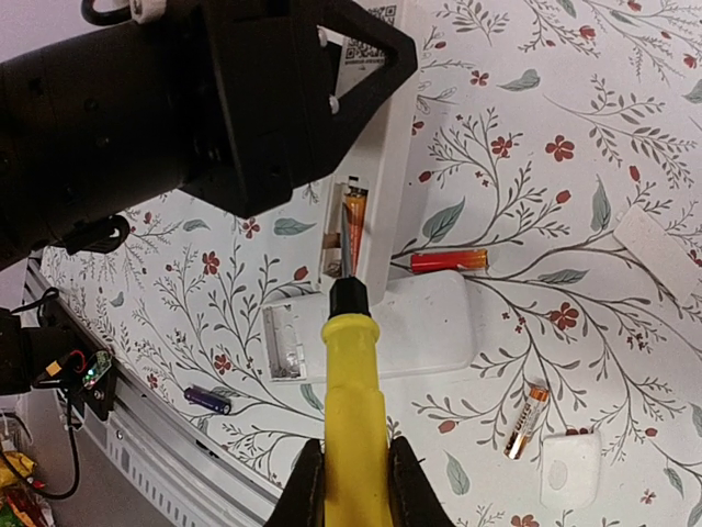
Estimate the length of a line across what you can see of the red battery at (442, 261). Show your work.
True size: about 4.3 cm
Endpoints: (410, 263), (487, 259)
Size in the image = sqrt((487 - 410)^2 + (263 - 259)^2) = 77 px
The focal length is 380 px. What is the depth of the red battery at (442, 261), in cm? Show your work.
Depth = focal length * true size / size in the image = 380 * 4.3 / 77 = 21.2 cm
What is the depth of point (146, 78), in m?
0.07
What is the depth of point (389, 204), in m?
0.17
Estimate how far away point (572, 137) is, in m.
0.19
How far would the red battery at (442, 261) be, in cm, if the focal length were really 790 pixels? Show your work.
Depth = focal length * true size / size in the image = 790 * 4.3 / 77 = 44.1 cm
